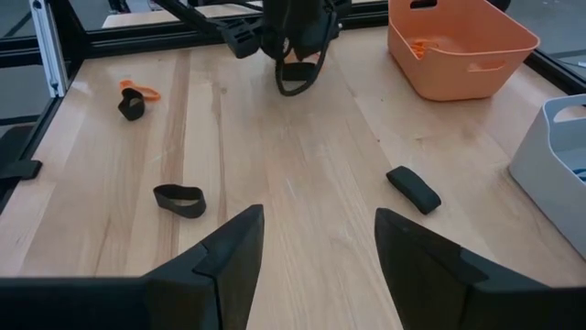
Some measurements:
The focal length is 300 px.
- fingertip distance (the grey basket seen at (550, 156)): 27.8 cm
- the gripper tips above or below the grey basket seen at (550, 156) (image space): below
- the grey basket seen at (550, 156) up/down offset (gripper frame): down: 3.1 cm
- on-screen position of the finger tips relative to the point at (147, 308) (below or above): above
